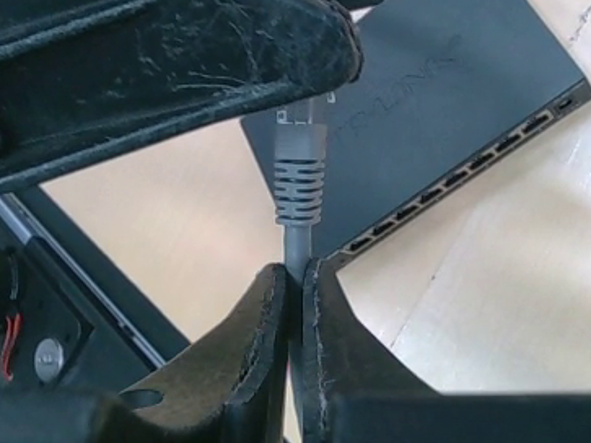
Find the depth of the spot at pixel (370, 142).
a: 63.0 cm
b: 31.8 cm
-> b
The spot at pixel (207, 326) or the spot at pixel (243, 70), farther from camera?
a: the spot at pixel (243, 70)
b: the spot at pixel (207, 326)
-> b
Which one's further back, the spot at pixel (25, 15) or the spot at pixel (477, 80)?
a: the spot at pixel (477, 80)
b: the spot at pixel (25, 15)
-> a
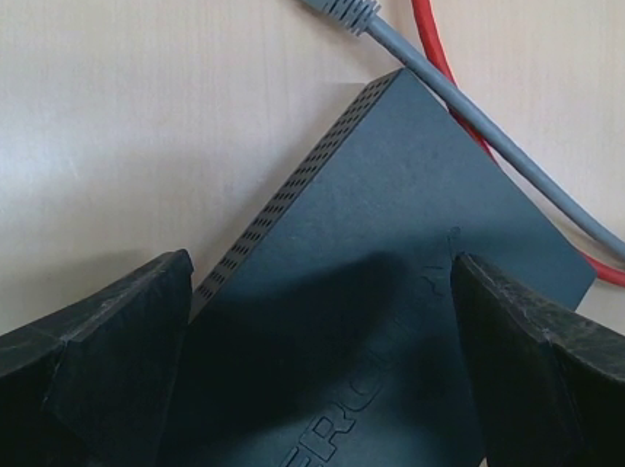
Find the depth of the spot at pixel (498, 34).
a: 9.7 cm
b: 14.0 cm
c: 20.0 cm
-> c
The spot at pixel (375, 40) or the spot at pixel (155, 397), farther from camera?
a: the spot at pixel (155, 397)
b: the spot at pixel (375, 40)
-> b
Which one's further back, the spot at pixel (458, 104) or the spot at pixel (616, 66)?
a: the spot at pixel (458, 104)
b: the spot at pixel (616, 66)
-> b
